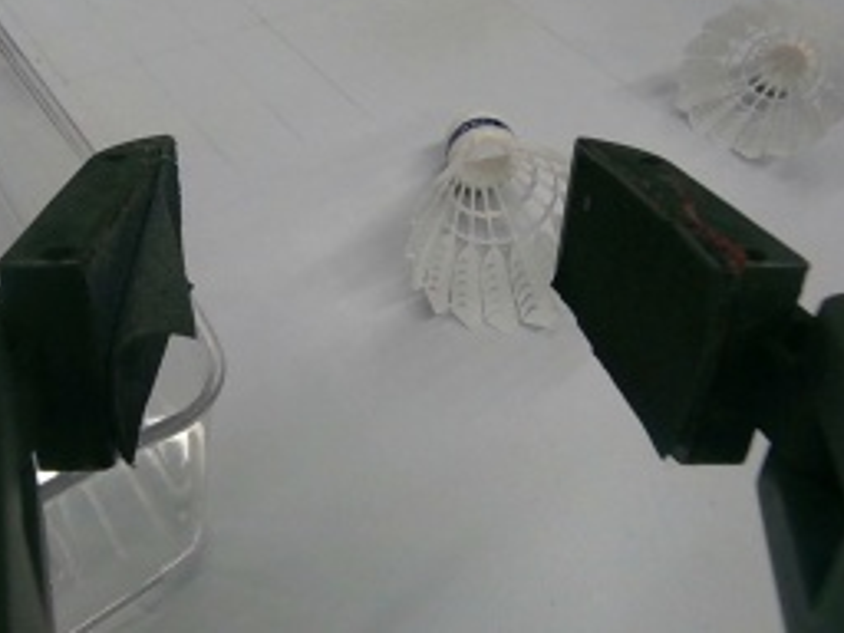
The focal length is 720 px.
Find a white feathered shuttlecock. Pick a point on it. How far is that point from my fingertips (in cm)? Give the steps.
Where the fingertips would meet: pixel (369, 207), depth ≈ 10.8 cm
White feathered shuttlecock: pixel (766, 77), depth ≈ 30.8 cm
Forward = object depth - fingertip depth = 30.8 - 10.8 = 20.0 cm
Right of the fingertips ≈ 18.1 cm
Down from the fingertips ≈ -6.5 cm
Straight-line distance = √(forward² + right² + down²) = √(20.0² + 18.1² + (-6.5)²) = 27.7 cm
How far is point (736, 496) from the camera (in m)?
0.198
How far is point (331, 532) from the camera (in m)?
0.175
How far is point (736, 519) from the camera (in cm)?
19.4
